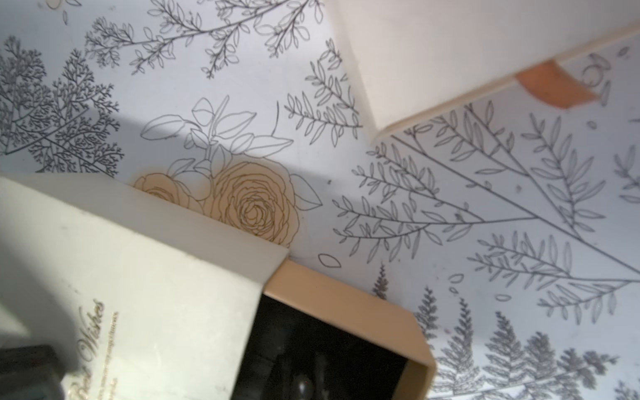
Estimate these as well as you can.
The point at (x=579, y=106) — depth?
The point at (x=579, y=106) sits about 9.7 cm away.
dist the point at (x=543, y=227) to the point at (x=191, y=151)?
About 13.2 cm apart.
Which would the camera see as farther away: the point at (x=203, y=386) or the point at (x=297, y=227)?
That would be the point at (x=297, y=227).
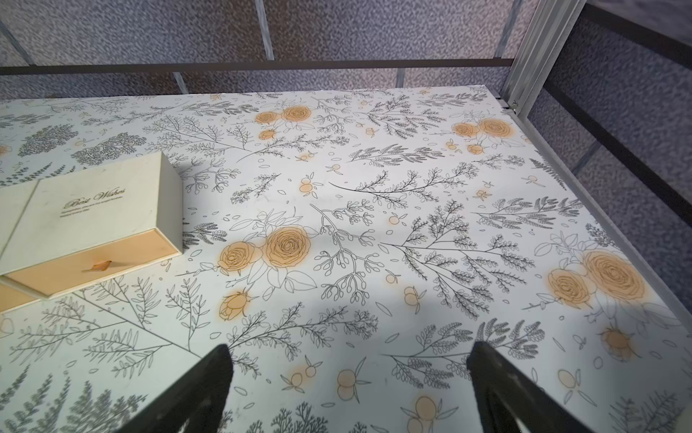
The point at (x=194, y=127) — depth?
The point at (x=194, y=127) sits about 31.4 cm away.
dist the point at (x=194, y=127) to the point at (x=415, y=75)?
About 34.8 cm apart.
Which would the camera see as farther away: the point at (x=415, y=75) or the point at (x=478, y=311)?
That would be the point at (x=415, y=75).
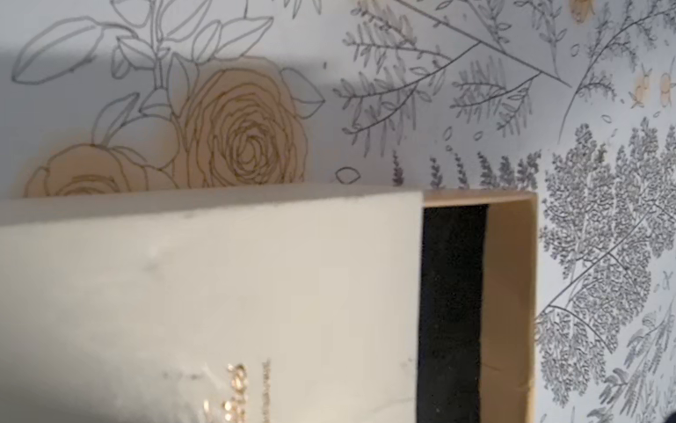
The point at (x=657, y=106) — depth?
The point at (x=657, y=106) sits about 32.3 cm away.
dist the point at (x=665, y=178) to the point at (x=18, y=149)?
About 32.1 cm apart.
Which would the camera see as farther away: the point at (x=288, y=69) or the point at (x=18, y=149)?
That would be the point at (x=288, y=69).
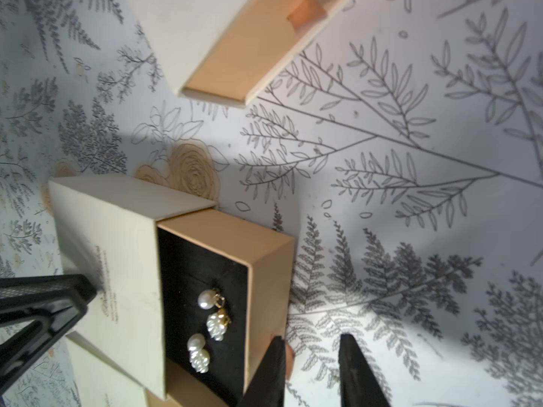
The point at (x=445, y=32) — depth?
The point at (x=445, y=32) sits about 7.1 cm away.
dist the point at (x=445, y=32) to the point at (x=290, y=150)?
About 6.5 cm apart.
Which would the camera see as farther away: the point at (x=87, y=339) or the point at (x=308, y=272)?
That would be the point at (x=87, y=339).
